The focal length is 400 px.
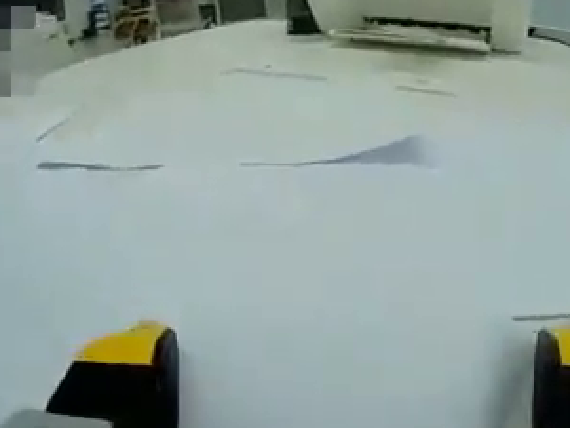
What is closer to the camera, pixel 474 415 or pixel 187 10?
pixel 474 415

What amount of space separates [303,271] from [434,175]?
105mm

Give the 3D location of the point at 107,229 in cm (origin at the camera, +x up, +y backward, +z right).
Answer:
(-1.0, -19.7, -9.4)

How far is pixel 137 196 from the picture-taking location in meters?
0.22

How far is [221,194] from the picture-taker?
0.716ft

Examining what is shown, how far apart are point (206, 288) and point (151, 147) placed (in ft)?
0.55

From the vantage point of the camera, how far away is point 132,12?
13.011 ft

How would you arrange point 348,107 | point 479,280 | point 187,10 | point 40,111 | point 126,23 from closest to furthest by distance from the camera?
point 479,280, point 348,107, point 40,111, point 187,10, point 126,23

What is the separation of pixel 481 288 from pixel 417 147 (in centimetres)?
13.5

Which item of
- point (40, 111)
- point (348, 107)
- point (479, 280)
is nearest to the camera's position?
point (479, 280)

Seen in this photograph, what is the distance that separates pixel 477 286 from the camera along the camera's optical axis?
0.14 metres

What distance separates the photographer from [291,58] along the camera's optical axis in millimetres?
544

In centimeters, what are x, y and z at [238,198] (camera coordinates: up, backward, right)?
(0.8, -21.3, -2.5)

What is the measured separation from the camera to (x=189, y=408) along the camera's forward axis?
0.11 m

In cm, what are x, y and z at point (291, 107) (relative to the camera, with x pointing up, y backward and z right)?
(9.3, -34.2, 0.5)

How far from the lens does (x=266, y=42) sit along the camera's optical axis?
2.325 ft

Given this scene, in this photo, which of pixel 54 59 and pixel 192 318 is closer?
pixel 192 318

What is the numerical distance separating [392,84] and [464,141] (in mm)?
164

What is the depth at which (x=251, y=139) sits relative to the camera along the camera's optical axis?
28.4cm

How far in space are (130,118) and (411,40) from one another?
1.430 ft

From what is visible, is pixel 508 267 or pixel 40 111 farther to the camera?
pixel 40 111

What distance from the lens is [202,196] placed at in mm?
219

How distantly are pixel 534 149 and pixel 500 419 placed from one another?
0.681 ft
